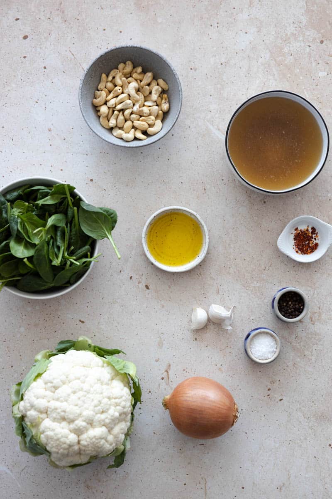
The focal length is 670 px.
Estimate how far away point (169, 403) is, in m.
0.812
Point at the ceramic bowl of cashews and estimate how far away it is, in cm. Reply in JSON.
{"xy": [131, 96], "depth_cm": 82.6}
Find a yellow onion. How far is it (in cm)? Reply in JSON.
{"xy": [201, 407], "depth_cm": 79.1}
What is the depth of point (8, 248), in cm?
76.4
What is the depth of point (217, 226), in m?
0.859
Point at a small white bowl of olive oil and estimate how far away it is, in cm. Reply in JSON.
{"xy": [175, 239], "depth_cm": 84.8}
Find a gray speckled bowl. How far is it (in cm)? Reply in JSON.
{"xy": [147, 65], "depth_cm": 83.6}
